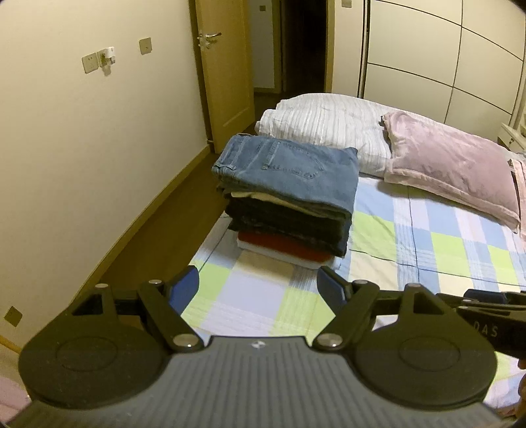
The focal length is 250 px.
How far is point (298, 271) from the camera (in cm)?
59.9
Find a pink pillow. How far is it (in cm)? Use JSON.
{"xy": [444, 161], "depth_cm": 70.3}
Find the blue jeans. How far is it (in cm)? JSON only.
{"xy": [316, 178], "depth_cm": 51.5}
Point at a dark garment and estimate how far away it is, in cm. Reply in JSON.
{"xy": [291, 220], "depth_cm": 53.9}
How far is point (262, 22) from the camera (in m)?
2.47
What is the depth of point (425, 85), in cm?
160.2
